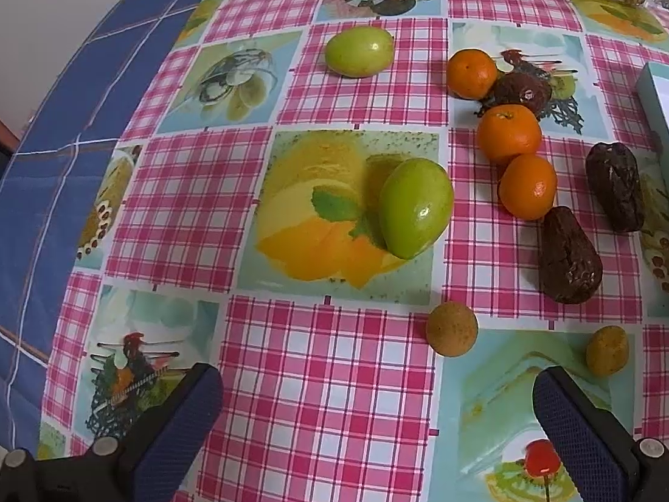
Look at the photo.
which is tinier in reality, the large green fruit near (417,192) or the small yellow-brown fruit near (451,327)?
The small yellow-brown fruit.
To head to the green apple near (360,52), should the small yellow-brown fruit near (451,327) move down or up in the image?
Up.
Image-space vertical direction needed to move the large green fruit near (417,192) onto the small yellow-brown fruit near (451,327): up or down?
Down.
